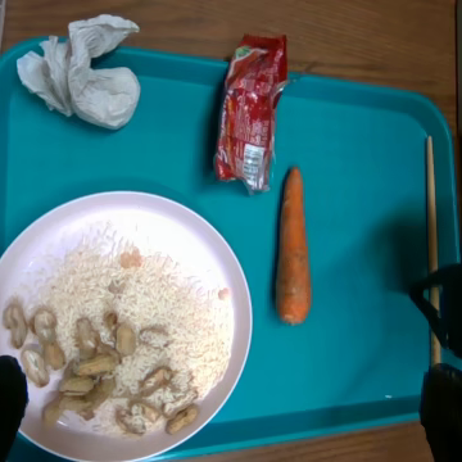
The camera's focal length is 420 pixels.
Q: Swinging the camera to the right, is the white plate @ (153, 222) lost from view earlier or later than the middle of the current shot?
A: earlier
Q: Taking x to grow rightward, would the offset dx = x_object - x_centre for the tray @ (335, 367) be positive or negative?
A: positive
